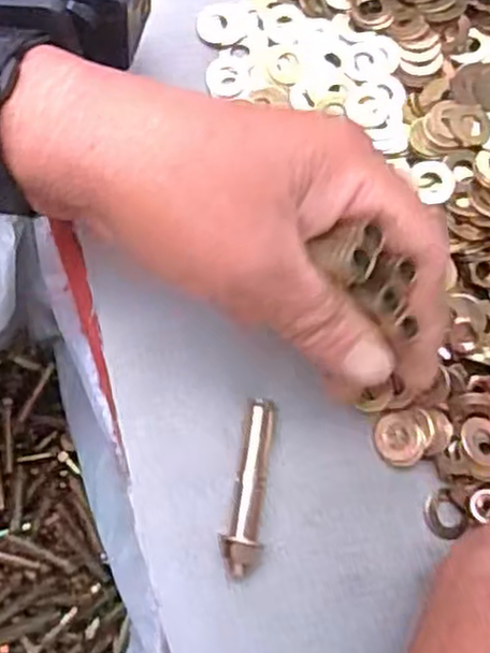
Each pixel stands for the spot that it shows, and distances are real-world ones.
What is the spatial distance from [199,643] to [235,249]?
14.4cm

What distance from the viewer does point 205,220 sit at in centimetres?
20.5

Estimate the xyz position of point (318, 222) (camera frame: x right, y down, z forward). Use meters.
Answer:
(0.021, -0.031, 0.222)

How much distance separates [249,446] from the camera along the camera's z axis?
0.280 meters

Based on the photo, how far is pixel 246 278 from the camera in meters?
0.211

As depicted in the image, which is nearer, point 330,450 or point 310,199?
point 310,199

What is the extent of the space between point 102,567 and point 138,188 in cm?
44.4

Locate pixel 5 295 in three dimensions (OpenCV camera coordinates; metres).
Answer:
(-0.145, -0.019, 0.456)

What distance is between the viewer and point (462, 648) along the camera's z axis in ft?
0.769

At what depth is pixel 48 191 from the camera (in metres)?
0.219

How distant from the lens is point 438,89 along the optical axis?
288 mm

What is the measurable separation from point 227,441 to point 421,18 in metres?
0.181

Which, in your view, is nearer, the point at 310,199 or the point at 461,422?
the point at 310,199

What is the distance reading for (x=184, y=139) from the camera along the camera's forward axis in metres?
0.204

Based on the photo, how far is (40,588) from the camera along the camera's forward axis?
576mm

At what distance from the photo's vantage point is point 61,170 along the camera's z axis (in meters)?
0.207

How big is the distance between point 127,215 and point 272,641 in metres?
0.158

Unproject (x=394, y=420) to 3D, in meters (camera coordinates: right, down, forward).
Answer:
(0.052, 0.031, 0.290)

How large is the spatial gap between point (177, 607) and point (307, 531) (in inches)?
2.00

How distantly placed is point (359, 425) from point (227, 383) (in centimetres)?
5.0
